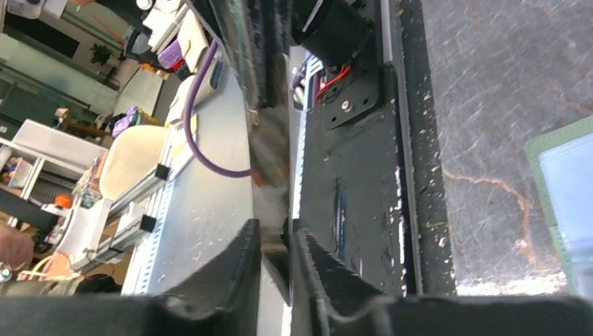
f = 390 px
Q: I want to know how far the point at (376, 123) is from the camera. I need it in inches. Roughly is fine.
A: 14 inches
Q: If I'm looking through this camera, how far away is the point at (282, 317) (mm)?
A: 350 millimeters
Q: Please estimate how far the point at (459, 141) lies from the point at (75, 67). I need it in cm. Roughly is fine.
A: 572 centimeters
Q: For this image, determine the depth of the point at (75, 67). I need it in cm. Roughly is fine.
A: 500 centimeters
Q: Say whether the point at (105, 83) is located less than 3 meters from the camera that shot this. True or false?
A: False
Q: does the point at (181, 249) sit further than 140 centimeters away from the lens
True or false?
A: False
